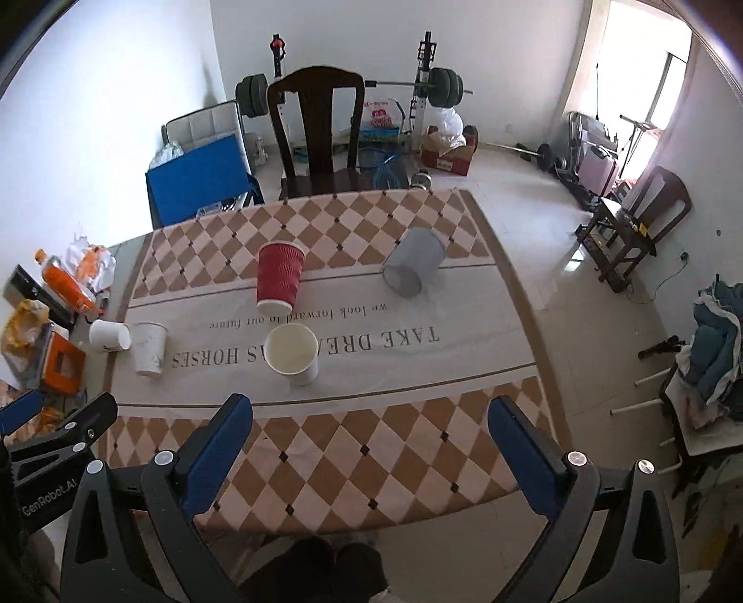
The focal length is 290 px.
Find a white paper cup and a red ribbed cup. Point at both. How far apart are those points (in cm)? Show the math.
White paper cup: at (151, 336), depth ≈ 40.0 cm
Red ribbed cup: at (279, 258), depth ≈ 45.9 cm
Offset in the image plane ≈ 27.1 cm
Depth offset = 45.9 − 40.0 = 5.9 cm
Distance = √(offset in the image plane² + depth offset²) = √(27.1² + 5.9²) = 27.7 cm
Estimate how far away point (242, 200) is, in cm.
111.2
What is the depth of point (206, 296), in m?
0.510
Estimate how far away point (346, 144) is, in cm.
195.8
